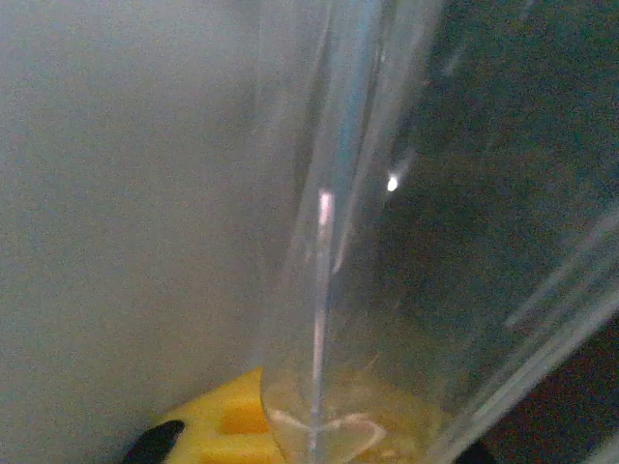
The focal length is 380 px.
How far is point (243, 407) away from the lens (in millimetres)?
71

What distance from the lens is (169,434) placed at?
6.0 centimetres
